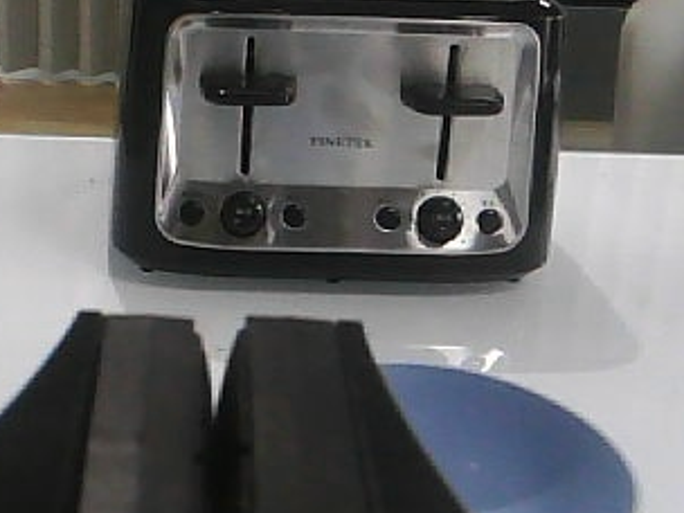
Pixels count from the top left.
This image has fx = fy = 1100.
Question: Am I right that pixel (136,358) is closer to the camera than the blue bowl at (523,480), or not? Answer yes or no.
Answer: Yes.

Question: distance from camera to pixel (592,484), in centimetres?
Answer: Approx. 42 centimetres.

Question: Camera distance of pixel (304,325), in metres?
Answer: Approx. 0.11 metres.

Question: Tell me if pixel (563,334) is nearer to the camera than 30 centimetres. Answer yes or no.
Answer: No.

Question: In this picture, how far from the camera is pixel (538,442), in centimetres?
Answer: Approx. 45 centimetres.

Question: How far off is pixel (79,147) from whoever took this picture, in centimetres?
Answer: Approx. 88 centimetres.

